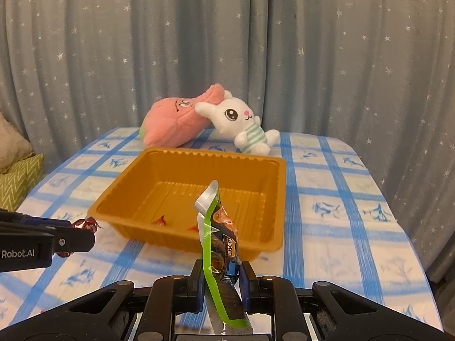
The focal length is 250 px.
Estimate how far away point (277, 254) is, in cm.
34.1
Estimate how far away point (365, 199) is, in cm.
43.3
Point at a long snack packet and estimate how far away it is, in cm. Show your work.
Position in the image: (218, 233)
Edges: (202, 261), (238, 256)
Apparent size = √((238 - 202)² + (261 - 256)²) = 36 px
Actual size ≈ 2.0 cm
Depth = focal length · actual size / apparent size = 250 · 2.0 / 36 = 13.9 cm
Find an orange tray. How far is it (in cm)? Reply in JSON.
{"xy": [165, 181], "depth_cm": 48.1}
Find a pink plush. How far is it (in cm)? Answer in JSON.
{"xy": [172, 121], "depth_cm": 53.8}
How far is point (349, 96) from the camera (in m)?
0.663
